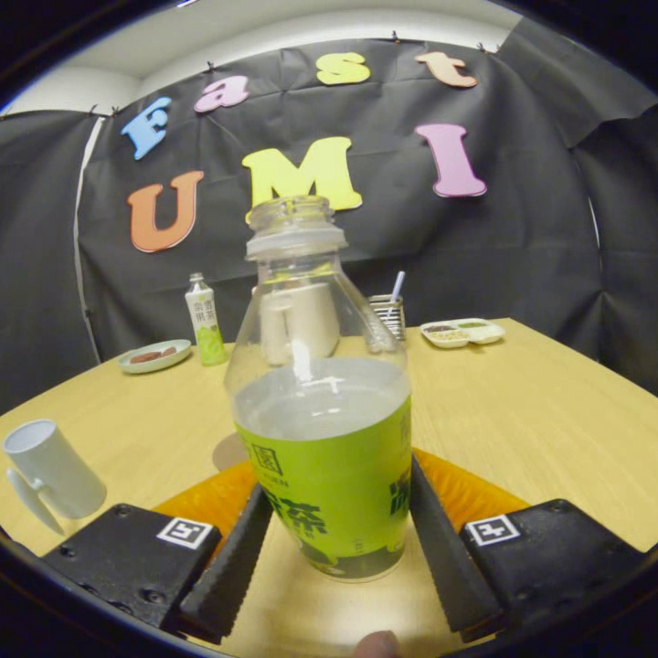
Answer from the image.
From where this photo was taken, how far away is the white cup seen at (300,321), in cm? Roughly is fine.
The camera is 9 centimeters from the white cup seen at (300,321).
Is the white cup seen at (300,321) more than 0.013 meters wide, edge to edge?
yep
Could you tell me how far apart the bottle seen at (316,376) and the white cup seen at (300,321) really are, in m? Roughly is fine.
Close to 0.02 meters.
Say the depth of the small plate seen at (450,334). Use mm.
529 millimeters.
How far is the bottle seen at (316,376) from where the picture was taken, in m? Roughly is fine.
Looks like 0.09 meters.
